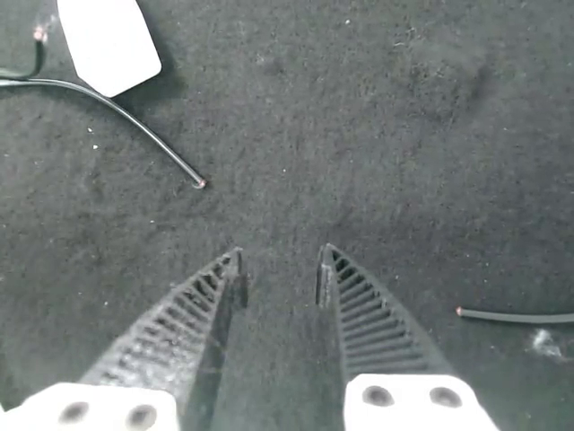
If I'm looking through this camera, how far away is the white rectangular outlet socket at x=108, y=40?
approximately 16.6 centimetres
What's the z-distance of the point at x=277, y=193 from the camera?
approximately 16.9 centimetres
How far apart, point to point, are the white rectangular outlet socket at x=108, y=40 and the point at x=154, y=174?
approximately 5.7 centimetres
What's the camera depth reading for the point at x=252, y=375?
approximately 16.2 centimetres
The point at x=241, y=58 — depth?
approximately 17.8 centimetres
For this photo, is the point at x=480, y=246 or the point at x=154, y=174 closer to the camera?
the point at x=480, y=246
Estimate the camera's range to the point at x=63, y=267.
approximately 18.0 centimetres
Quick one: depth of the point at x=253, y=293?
approximately 16.6 centimetres
